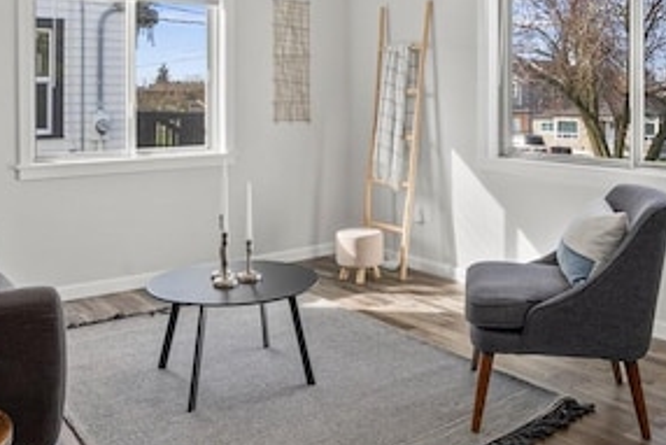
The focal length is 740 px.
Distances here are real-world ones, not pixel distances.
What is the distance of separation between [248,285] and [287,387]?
45 centimetres

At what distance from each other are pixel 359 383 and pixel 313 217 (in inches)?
96.2

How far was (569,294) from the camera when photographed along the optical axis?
259cm

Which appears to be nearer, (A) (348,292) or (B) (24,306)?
(B) (24,306)

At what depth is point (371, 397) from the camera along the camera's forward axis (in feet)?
9.99

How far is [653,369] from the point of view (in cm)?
325

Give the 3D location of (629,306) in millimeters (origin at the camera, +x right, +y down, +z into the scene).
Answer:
(1041, 285, 2577)

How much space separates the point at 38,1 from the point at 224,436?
9.35 ft

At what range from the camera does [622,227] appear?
2654mm

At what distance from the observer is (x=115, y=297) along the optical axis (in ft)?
14.9

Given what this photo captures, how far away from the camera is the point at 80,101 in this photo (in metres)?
4.51

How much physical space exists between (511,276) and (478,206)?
5.54ft

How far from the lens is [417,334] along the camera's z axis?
3.78 m

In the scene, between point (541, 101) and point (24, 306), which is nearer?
point (24, 306)

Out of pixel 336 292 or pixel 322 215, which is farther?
pixel 322 215

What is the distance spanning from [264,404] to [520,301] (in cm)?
108

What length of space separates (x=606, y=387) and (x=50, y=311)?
2162mm

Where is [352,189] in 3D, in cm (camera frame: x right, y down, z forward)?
(16, -27, 564)

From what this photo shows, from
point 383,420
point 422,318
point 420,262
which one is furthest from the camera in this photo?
point 420,262

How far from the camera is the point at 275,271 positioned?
11.0 ft

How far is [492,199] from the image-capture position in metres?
4.44

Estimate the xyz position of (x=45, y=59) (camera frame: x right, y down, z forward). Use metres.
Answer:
(-1.68, -0.97, 4.34)

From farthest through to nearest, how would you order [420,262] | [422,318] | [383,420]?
[420,262] → [422,318] → [383,420]
